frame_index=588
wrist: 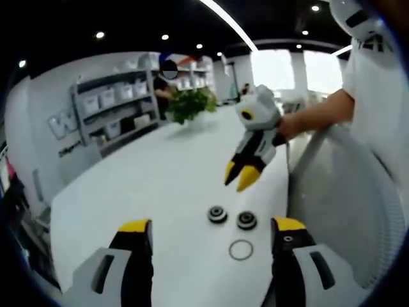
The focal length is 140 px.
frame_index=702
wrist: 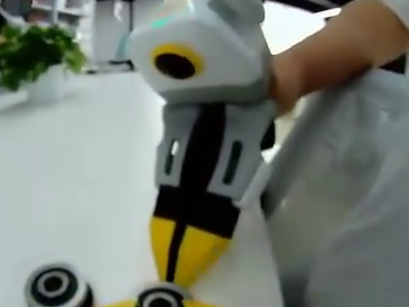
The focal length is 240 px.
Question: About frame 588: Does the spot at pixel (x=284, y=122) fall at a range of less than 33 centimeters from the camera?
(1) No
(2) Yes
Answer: 2

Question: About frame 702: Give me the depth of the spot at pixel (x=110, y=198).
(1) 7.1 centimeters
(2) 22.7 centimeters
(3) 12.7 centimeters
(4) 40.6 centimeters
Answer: 2

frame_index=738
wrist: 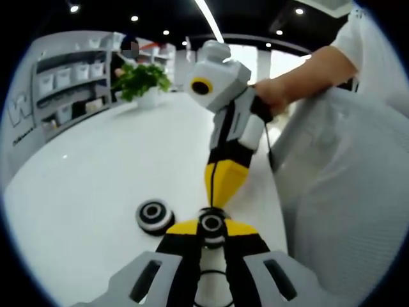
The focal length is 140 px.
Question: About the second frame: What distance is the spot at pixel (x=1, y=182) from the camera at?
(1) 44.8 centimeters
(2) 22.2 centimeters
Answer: 2

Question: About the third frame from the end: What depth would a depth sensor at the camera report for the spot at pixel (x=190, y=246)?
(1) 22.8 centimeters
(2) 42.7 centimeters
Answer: 1

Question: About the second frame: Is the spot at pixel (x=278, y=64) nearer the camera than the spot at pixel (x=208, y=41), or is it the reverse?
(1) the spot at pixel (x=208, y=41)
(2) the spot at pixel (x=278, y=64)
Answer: 1

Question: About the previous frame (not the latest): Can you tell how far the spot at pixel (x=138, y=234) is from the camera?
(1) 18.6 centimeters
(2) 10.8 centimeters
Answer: 1

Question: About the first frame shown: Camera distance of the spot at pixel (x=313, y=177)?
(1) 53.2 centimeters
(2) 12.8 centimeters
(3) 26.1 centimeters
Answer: 3

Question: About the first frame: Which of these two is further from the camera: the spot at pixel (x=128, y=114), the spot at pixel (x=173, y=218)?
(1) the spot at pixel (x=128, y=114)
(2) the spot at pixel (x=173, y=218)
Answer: 1

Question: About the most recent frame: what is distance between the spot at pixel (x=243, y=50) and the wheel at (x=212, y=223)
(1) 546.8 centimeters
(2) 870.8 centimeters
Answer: 1

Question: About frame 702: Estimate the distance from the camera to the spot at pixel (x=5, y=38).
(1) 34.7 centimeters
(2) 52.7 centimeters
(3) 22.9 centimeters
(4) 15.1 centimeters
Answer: 2

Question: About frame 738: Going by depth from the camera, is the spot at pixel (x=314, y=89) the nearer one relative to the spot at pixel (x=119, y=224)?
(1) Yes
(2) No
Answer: 2

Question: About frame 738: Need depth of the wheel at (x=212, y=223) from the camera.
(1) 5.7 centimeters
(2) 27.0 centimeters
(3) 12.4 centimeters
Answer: 3

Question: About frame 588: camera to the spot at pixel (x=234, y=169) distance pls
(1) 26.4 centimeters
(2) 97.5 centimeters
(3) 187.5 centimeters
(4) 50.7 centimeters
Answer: 1

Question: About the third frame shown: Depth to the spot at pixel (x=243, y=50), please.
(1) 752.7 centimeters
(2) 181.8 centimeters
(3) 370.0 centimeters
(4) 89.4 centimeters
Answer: 3

